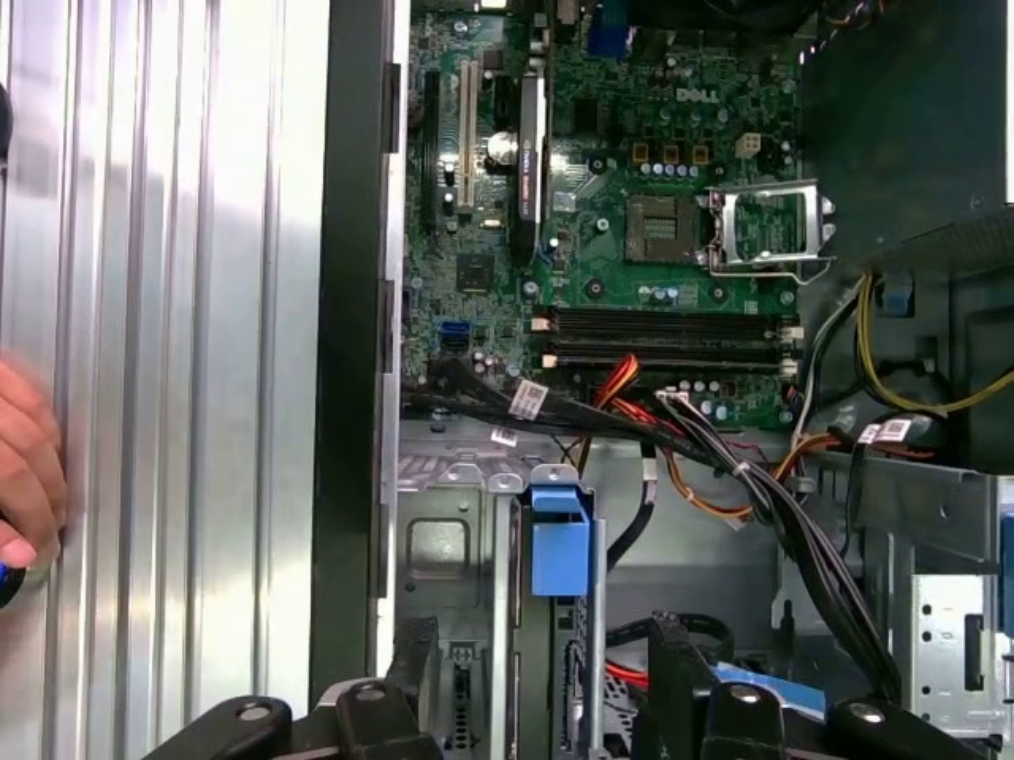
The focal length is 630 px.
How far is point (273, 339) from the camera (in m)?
0.376
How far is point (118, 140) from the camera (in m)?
0.373
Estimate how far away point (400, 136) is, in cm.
21.6
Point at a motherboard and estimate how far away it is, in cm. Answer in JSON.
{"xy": [667, 117], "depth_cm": 37.1}
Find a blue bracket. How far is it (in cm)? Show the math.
Location: (561, 531)
Endpoints: (560, 486), (562, 595)
Size in pixels = √((562 - 560)² + (595 - 486)²) = 109 px
Real size ≈ 4.0 cm
Distance from the camera = focal length × real size / size in pixels = 630 × 4.0 / 109 = 23.1 cm
